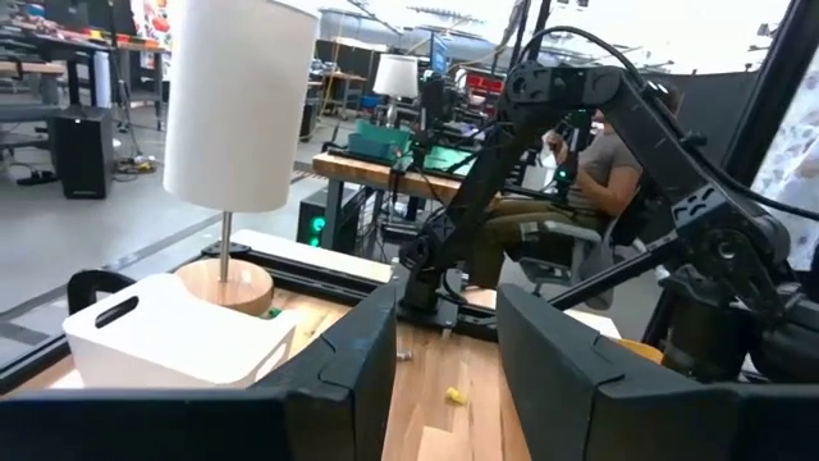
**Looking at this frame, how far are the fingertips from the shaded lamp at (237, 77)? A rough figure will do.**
about 45 centimeters

